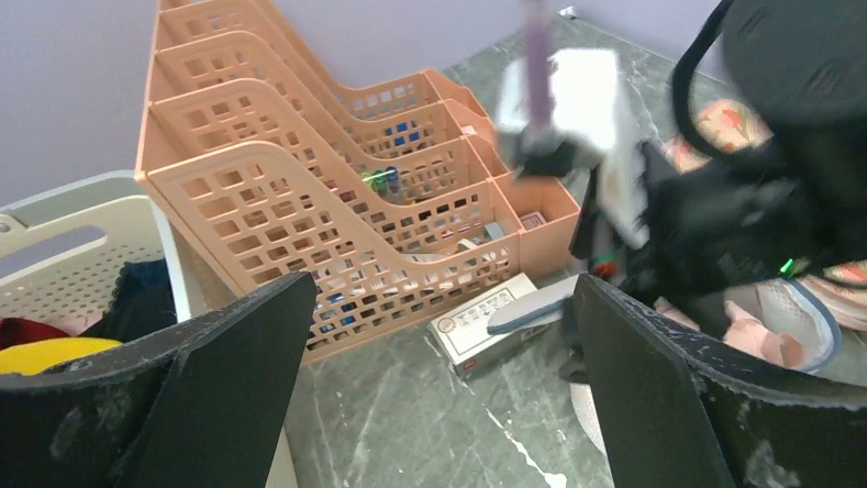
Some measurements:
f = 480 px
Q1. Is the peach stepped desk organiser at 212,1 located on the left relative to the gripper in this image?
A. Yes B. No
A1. A. Yes

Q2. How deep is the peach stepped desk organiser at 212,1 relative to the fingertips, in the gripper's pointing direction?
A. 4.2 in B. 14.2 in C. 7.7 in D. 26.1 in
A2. B. 14.2 in

